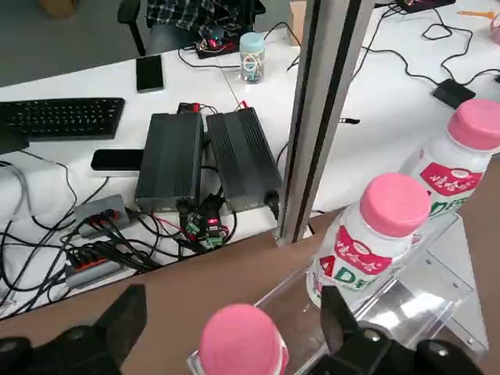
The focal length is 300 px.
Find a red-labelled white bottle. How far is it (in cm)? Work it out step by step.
Location: (367, 240)
Edge pixels: (339, 216), (391, 266)
Apparent span = √((391 - 339)² + (266 - 216)²) = 72 px
Physical span ≈ 5.2 cm
Depth = focal length × physical span / apparent span = 300 × 5.2 / 72 = 21.7 cm
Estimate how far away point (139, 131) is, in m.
0.769
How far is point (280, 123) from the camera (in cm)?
77.6
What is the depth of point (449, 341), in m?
0.483
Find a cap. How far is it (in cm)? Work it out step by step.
Location: (394, 206)
Edge pixels: (371, 181), (417, 228)
Apparent span = √((417 - 371)² + (228 - 181)²) = 66 px
Physical span ≈ 3.9 cm
Depth = focal length × physical span / apparent span = 300 × 3.9 / 66 = 17.7 cm
